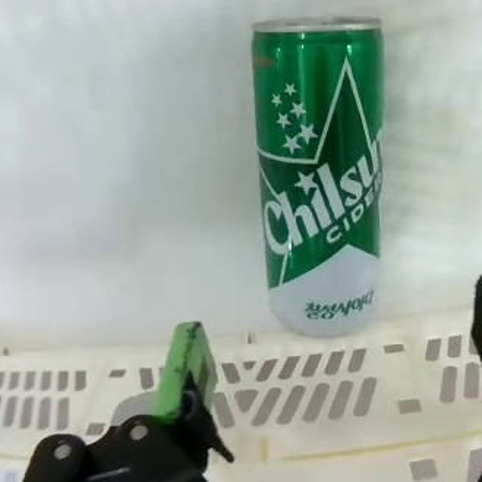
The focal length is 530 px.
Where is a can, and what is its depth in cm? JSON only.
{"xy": [317, 66], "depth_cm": 18.6}
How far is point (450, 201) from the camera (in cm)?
25.9
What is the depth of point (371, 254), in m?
0.229
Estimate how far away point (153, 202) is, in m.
0.256
